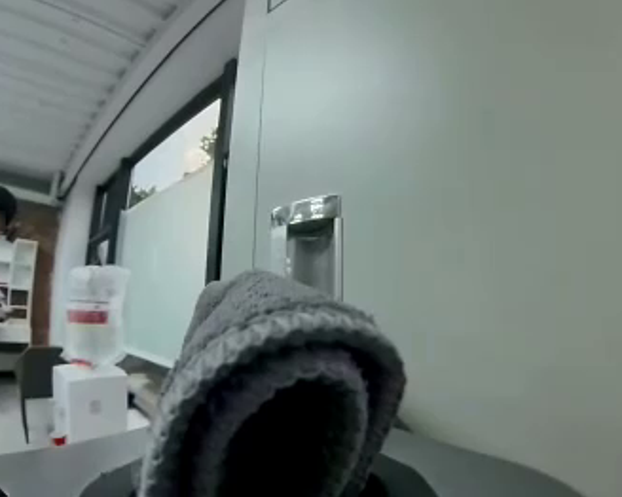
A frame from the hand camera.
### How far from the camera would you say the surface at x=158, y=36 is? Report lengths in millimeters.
roughly 1437 mm

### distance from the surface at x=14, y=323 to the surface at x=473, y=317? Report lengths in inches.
roughly 178.5 in

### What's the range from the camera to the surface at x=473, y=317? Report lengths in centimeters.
roughly 9.2 cm

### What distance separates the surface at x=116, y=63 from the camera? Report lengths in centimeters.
roughly 166.5 cm

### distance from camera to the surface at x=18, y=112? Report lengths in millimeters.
roughly 1803 mm

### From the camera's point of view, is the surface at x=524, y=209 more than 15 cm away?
no

